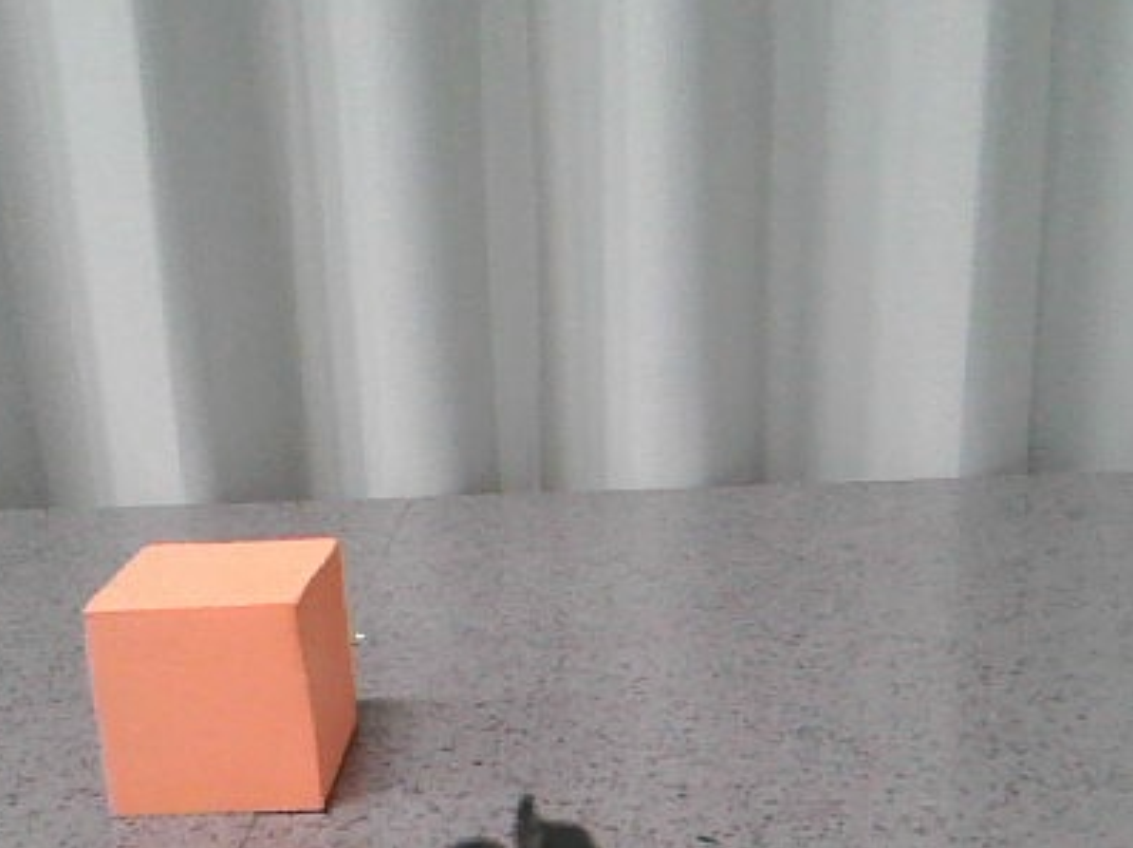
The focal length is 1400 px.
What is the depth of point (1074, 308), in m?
0.71
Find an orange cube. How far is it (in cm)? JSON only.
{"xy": [226, 672], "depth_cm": 38.1}
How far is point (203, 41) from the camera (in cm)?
67.2
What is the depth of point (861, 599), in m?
0.53
